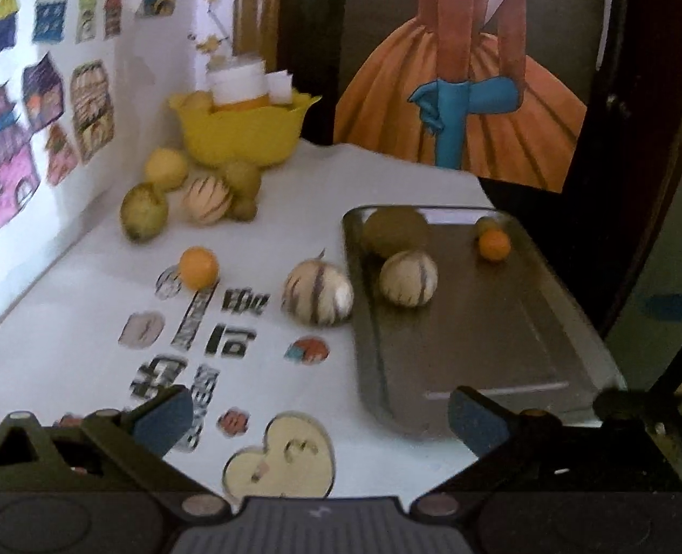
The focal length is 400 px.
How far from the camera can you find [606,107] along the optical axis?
752 mm

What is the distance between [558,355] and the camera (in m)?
0.284

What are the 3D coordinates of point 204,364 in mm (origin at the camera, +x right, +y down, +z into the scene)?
(-91, 59, 254)

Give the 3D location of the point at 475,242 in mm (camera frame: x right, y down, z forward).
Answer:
(147, -38, 420)

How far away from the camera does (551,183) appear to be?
89.1 cm

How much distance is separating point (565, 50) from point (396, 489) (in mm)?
944

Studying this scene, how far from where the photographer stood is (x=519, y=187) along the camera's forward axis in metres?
0.909

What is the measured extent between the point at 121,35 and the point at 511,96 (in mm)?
777

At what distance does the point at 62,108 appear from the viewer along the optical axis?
281 millimetres

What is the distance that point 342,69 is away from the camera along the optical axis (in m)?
0.783

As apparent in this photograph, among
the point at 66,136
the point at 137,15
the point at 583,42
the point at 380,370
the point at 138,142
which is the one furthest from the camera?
the point at 583,42

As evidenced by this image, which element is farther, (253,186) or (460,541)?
(253,186)

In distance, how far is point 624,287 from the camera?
77.3 centimetres

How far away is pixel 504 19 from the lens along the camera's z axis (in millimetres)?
679

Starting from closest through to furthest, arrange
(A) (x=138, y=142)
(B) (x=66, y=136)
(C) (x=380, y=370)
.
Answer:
1. (C) (x=380, y=370)
2. (B) (x=66, y=136)
3. (A) (x=138, y=142)

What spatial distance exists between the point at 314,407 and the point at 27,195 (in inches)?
11.53

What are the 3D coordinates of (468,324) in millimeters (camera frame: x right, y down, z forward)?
(105, 38, 316)

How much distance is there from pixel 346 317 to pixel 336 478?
13.5 centimetres

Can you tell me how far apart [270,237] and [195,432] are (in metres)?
0.232

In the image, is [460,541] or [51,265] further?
[51,265]

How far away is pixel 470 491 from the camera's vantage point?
0.061 meters

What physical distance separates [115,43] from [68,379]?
0.362 meters

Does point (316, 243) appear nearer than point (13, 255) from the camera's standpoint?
No
